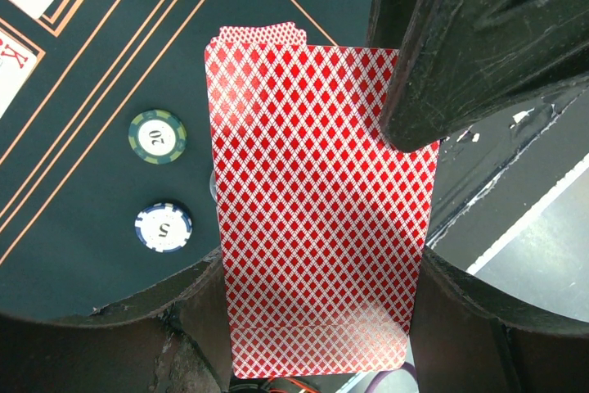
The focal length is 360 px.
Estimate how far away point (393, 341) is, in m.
0.12
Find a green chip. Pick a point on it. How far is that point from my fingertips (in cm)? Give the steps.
Where the fingertips would meet: at (325, 241), depth ~ 14.9 cm
Green chip: at (157, 134), depth ~ 26.3 cm
Ahead = object depth - fingertip depth = 26.3 - 14.9 = 11.4 cm
Right of the fingertips ~ -12.7 cm
Down from the fingertips ~ -6.6 cm
Distance = sqrt(ahead**2 + right**2 + down**2) = sqrt(11.4**2 + (-12.7)**2 + (-6.6)**2) = 18.3 cm
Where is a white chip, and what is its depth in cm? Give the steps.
Location: (162, 223)
Opposite edges: (135, 228), (191, 228)
Apparent span = 191 - 135 = 56 px
Physical span ~ 4.3 cm
Distance from the camera = focal length * physical span / apparent span = 360 * 4.3 / 56 = 27.6 cm
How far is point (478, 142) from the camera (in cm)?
31.5
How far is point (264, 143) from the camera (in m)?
0.09
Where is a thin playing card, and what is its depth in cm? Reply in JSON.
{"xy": [5, 61], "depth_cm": 23.9}
